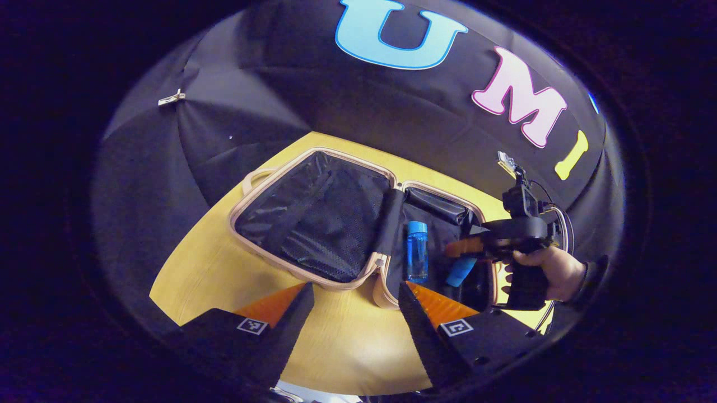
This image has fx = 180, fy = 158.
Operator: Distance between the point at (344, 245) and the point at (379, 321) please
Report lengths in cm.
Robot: 14.5 cm
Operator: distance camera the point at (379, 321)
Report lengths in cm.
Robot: 21.6 cm
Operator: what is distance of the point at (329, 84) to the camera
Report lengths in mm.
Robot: 387 mm
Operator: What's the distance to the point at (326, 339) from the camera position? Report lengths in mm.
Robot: 180 mm
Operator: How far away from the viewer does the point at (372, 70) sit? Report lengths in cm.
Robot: 32.7 cm
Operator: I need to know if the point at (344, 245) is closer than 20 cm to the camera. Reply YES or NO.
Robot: NO
